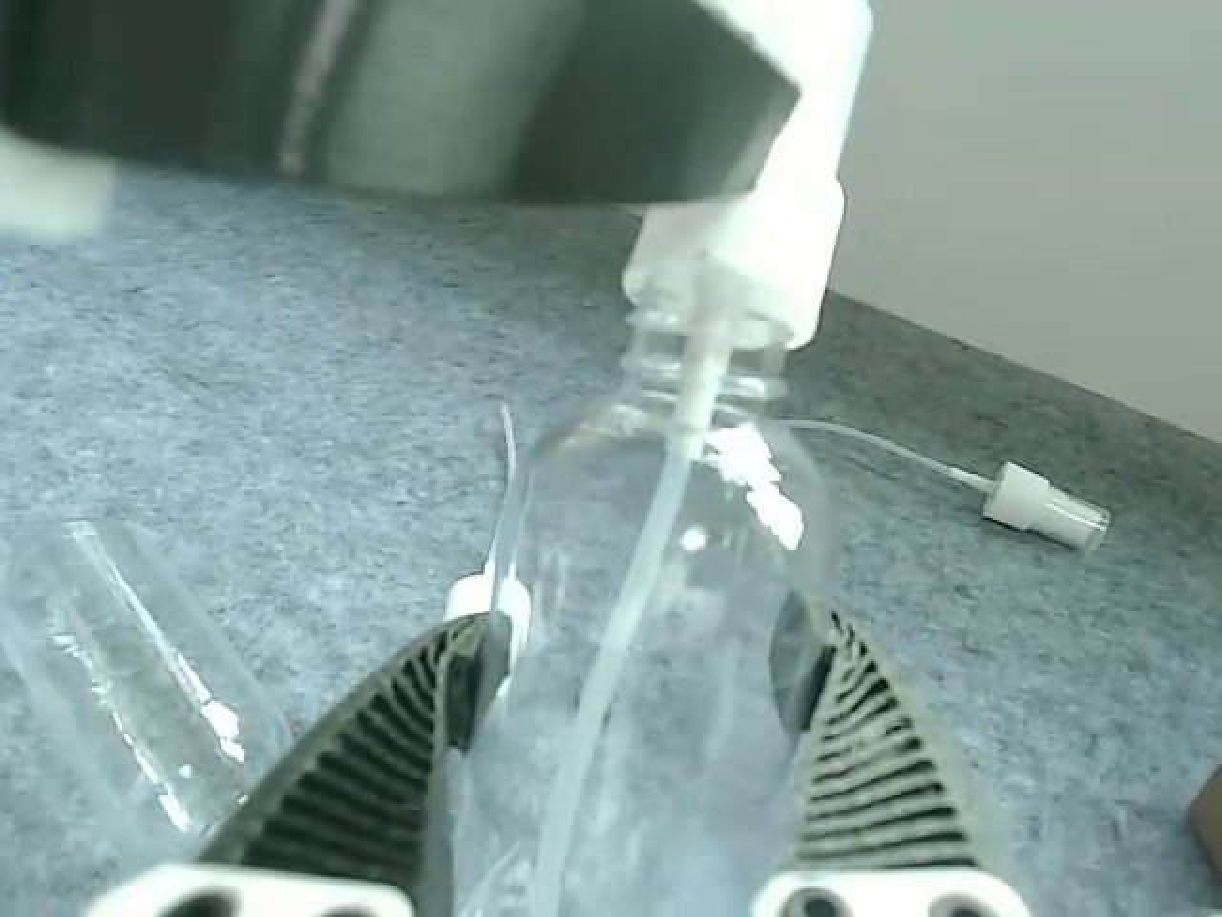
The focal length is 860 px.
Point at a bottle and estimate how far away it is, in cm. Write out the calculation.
Location: (676, 826)
Endpoints: (532, 604), (820, 650)
Span in pixels = sqrt((820 - 532)^2 + (650 - 604)^2) = 292 px
True span ≈ 3.8 cm
Depth = focal length * true span / span in pixels = 860 * 3.8 / 292 = 11.2 cm
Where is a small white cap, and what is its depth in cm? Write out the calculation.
Location: (1024, 501)
Endpoints: (995, 487), (1101, 540)
Span in pixels = sqrt((1101 - 995)^2 + (540 - 487)^2) = 119 px
True span ≈ 4.3 cm
Depth = focal length * true span / span in pixels = 860 * 4.3 / 119 = 31.1 cm
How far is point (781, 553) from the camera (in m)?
0.106
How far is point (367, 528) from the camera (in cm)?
29.4
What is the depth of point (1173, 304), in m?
0.397
